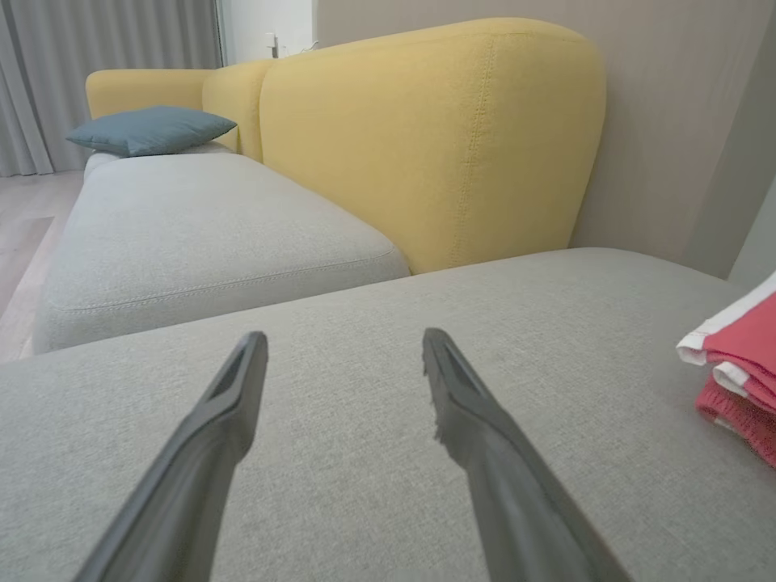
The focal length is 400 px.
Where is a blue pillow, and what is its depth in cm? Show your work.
Location: (161, 130)
Endpoints: (67, 139), (234, 122)
Apparent size = √((234 − 67)² + (139 − 122)²) = 168 px
Real size ≈ 65.8 cm
Distance = focal length × real size ÷ apparent size = 400 × 65.8 ÷ 168 = 156.7 cm
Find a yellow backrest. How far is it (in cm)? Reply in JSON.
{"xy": [430, 124], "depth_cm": 62.3}
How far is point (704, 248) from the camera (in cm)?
63.9
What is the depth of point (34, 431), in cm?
24.7
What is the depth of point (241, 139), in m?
1.655
